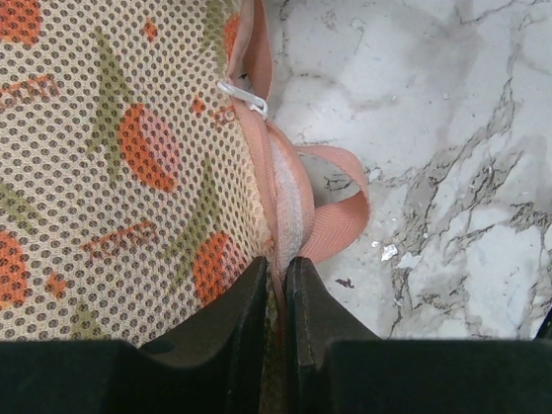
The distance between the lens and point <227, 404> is 6.7 cm.
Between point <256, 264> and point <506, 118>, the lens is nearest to point <256, 264>.
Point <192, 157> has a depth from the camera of 15.2 cm.
